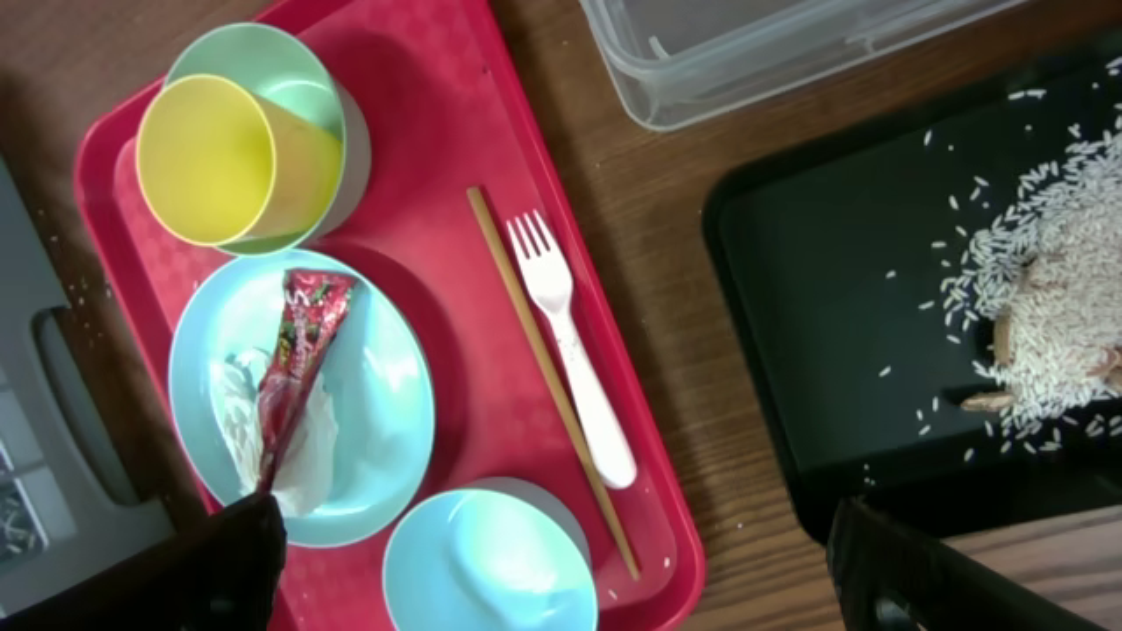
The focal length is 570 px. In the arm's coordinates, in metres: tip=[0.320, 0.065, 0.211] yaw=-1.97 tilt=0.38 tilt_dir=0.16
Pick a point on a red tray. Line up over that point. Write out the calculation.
Red tray: at (414, 51)
Going straight down, the gripper lands at: (642, 336)
Gap right in the picture ≈ -0.130 m
Gap up in the picture ≈ 0.157 m
Picture right, in the arm's axes = (cos(yaw), sin(yaw)) = (cos(-1.97), sin(-1.97)) = (-0.389, -0.921)
Picture up, in the arm's axes = (-sin(yaw), cos(yaw)) = (0.921, -0.389)
Move = gap right × picture right + gap up × picture up = -0.130 × (-0.389, -0.921) + 0.157 × (0.921, -0.389) = (0.195, 0.059) m
New position = tip + move = (0.320, 0.065) + (0.195, 0.059) = (0.515, 0.124) m
Distance to move = √(0.195² + 0.059²) = 0.204 m
Already lined up (within 0.02 m)? 0.204 ≥ 0.02, so no
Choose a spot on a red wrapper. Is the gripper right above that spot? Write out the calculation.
Red wrapper: at (318, 290)
Going straight down, the gripper lands at: (642, 336)
Gap right in the picture ≈ -0.189 m
Gap up in the picture ≈ 0.022 m
Picture right, in the arm's axes = (cos(yaw), sin(yaw)) = (cos(-1.97), sin(-1.97)) = (-0.389, -0.921)
Picture up, in the arm's axes = (-sin(yaw), cos(yaw)) = (0.921, -0.389)
Move = gap right × picture right + gap up × picture up = -0.189 × (-0.389, -0.921) + 0.022 × (0.921, -0.389) = (0.094, 0.166) m
New position = tip + move = (0.320, 0.065) + (0.094, 0.166) = (0.414, 0.231) m
Distance to move = √(0.094² + 0.166²) = 0.191 m
Lined up (within 0.02 m)? 0.191 ≥ 0.02, so no
